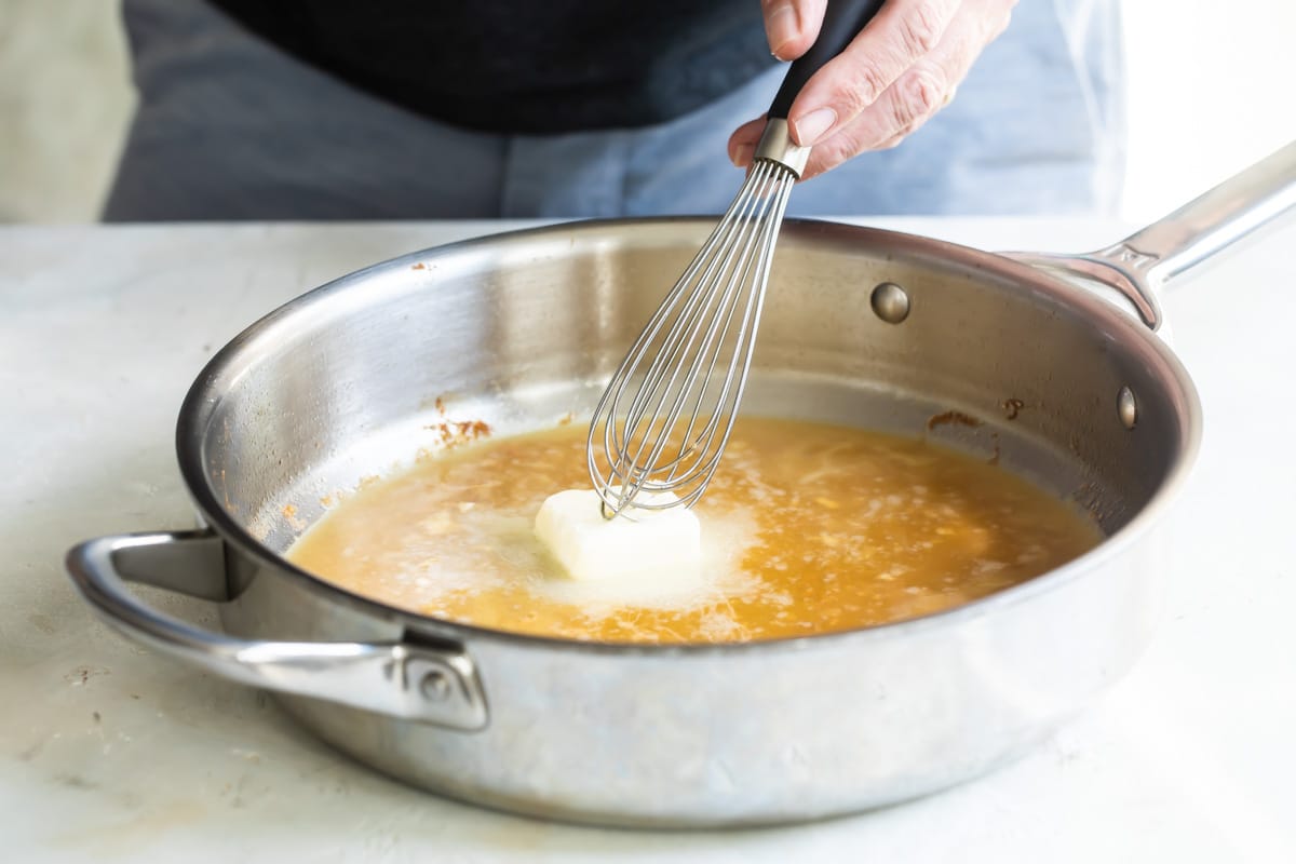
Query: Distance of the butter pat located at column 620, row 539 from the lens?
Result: around 0.610 m
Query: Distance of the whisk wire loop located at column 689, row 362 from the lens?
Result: around 0.733 m
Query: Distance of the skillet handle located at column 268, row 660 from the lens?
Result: around 0.488 m
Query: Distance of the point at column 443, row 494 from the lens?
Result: around 0.673 m
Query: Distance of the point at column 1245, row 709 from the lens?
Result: around 0.559 m
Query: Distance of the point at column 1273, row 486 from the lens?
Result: around 0.655 m
